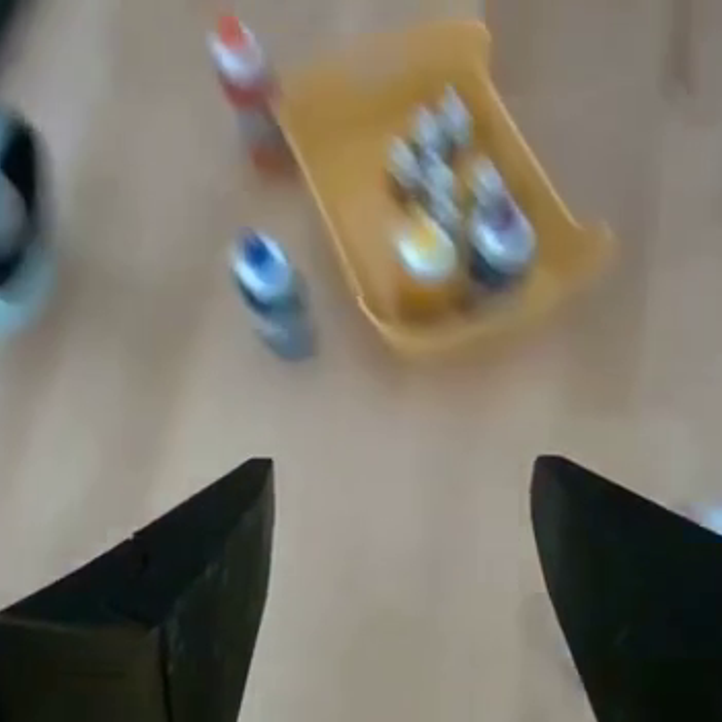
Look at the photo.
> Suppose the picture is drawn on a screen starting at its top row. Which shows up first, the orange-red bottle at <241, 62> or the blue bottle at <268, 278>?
the orange-red bottle
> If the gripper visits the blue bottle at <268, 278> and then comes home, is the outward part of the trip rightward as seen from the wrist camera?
no
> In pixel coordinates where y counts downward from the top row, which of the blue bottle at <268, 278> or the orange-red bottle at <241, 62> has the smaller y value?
the orange-red bottle
